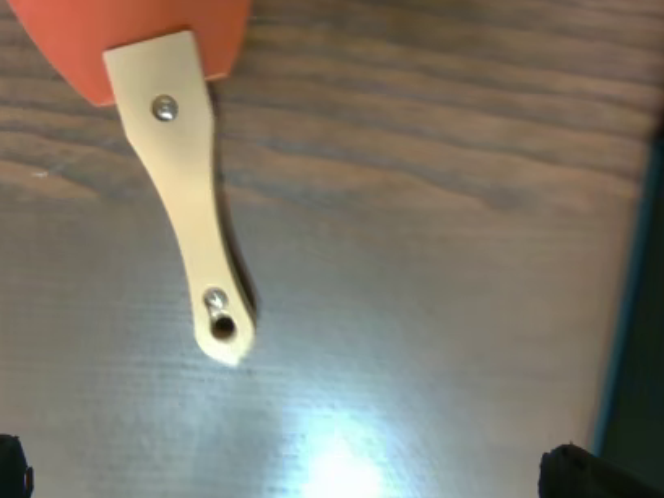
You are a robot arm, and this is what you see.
If this photo were printed as a transparency, would the screw at pixel (164, 106) appear on the left or right when viewed face-up?
(a) left
(b) right
Answer: (a) left
To move the scraper at pixel (137, 44) to the centre of the picture, should it be slid left or right?
(a) right
(b) left
Answer: (a) right
